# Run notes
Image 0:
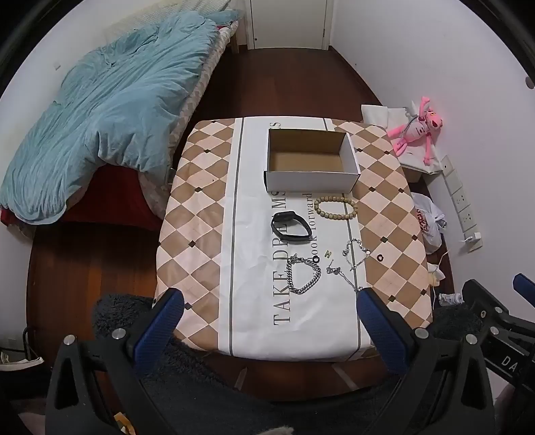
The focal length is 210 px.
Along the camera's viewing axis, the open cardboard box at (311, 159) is 46.6 centimeters out.
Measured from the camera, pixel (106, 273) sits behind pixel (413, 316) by 50.4 centimeters.
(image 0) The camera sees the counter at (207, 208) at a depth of 42.1 centimeters.
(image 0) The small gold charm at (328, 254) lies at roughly 37.1 centimeters from the camera.
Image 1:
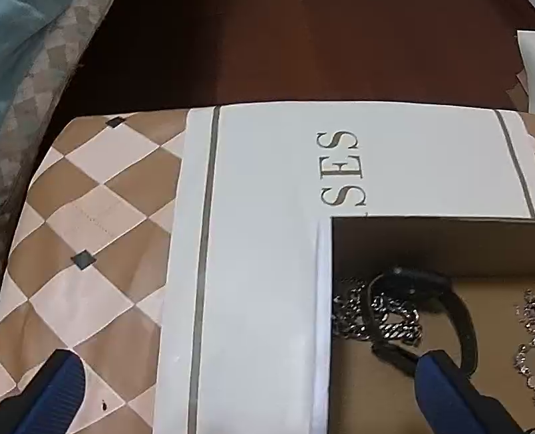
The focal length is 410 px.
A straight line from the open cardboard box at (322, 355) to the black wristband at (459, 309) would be 10.1 centimeters long.
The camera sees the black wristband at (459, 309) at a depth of 20.4 centimeters.
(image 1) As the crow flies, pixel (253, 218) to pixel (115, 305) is 10.4 centimeters.
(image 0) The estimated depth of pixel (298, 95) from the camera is 131.6 centimeters.
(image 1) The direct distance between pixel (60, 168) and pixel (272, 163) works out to 17.0 centimeters.
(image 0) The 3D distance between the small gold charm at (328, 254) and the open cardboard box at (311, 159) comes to 22.5 centimeters.
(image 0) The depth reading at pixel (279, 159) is 46.9 centimeters.
